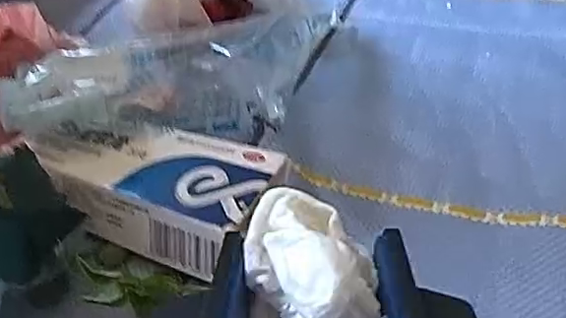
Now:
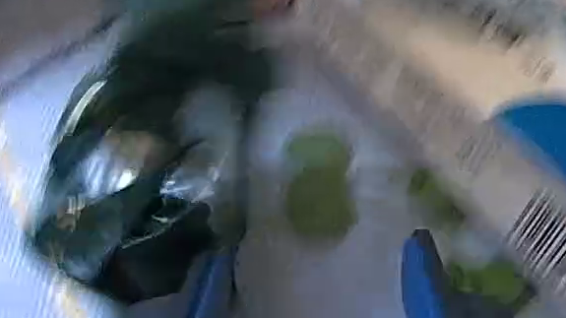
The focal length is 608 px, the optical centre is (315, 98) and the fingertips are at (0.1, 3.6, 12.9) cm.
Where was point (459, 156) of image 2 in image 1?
[109, 219]
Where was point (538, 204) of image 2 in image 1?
[153, 225]
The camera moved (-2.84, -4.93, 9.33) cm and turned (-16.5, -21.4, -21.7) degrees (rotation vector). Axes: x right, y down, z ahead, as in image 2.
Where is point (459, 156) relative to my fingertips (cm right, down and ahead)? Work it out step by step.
In image 1: (109, 219)
Lens distortion: noticeable, but triangulation still works here
Without the rotation = (109, 219) rotated by (16.5, 21.4, 21.7) degrees = (344, 4)
Parallax in y = 4 - 156 = -152 px
Pixels from centre = 4 - 98 = -94 px
Depth = (focal length * move down - pixels from centre * move ahead) / parallax = (608 * (-4.93) - (-94) * 9.33) / (-152) = (-2997.44 - (-877.02)) / (-152) = -2120.42 / (-152) = 14.0 cm
Right of the camera = (x - centre x) * depth / focal length = (459 - 315) * 14.0 / 608 = 3.3 cm
Down from the camera = (y - centre y) * depth / focal length = (156 - 98) * 14.0 / 608 = 1.3 cm
Offset = (right, down, depth) - fingertips = (3.3, 1.3, 14.0) - (0.1, 3.6, 12.9) = (3.2, -2.3, 1.1) cm
Between the fingers? no
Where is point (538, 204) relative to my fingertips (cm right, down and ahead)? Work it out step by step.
In image 1: (153, 225)
Lens distortion: noticeable, but triangulation still works here
Without the rotation = (153, 225) rotated by (16.5, 21.4, 21.7) degrees = (380, 25)
Parallax in y = 25 - 204 = -179 px
Pixels from centre = 25 - 98 = -73 px
Depth = (focal length * move down - pixels from centre * move ahead) / parallax = (608 * (-4.93) - (-73) * 9.33) / (-179) = (-2997.44 - (-681.09)) / (-179) = -2316.35 / (-179) = 12.9 cm
Right of the camera: about 5.1 cm
Down from the camera: about 2.4 cm
Offset = (right, down, depth) - fingertips = (5.1, 2.4, 12.9) - (0.1, 3.6, 12.9) = (5.0, -1.2, 0.0) cm
Between the fingers? maybe
